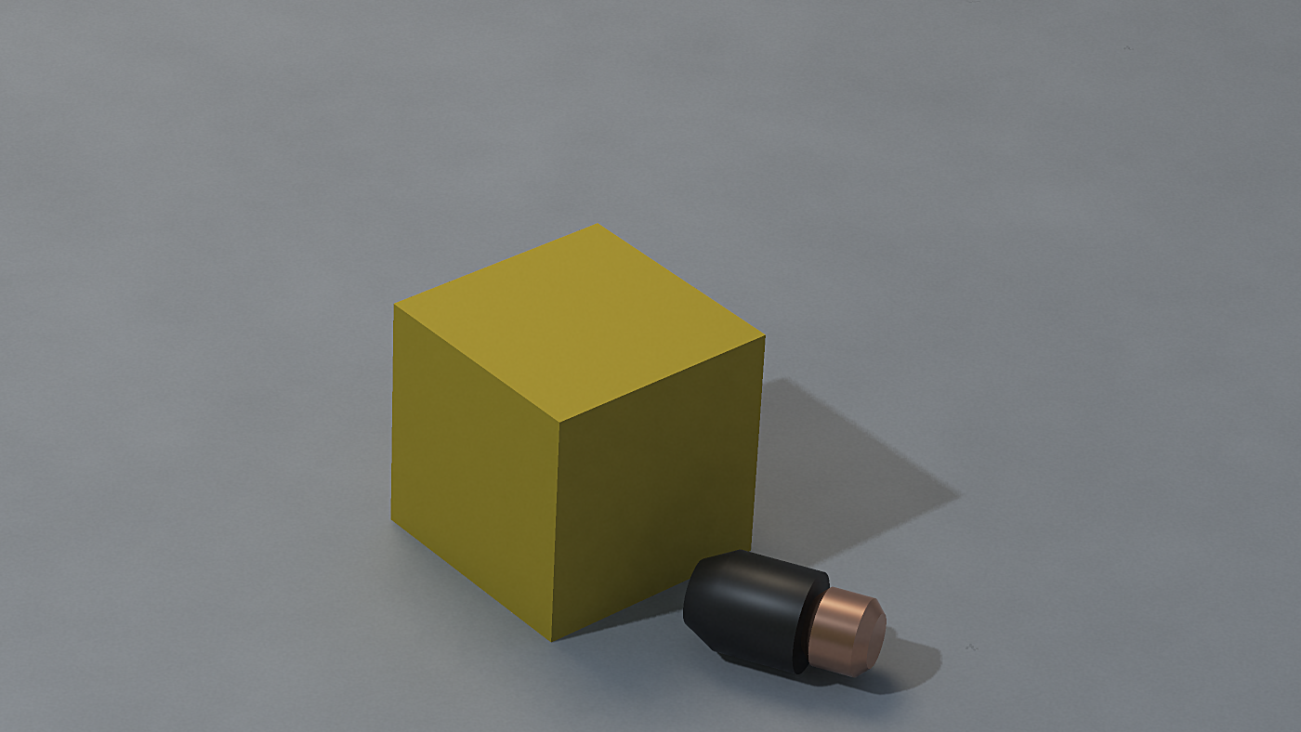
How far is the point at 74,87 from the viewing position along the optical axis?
107.5 cm

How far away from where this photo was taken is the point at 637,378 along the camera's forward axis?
0.879 m

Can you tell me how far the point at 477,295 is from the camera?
0.902 m

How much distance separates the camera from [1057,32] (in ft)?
3.676

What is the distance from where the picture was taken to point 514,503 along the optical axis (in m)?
0.887

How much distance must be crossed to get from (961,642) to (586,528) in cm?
8.2

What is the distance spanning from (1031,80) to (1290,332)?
0.407ft

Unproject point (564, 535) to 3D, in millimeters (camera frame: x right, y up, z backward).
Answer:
(-17, -34, -881)

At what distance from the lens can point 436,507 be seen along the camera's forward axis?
91.2 centimetres

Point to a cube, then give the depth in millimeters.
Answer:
(574, 428), 868 millimeters

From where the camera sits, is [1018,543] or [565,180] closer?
[1018,543]

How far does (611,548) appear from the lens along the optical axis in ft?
2.930

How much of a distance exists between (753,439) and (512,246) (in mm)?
133

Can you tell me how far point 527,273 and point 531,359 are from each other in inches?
1.29

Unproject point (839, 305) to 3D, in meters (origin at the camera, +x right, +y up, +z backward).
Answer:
(0.043, 0.014, -1.007)

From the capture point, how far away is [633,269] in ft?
2.996

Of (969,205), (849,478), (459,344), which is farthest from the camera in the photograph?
(969,205)

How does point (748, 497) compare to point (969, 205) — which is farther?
point (969, 205)
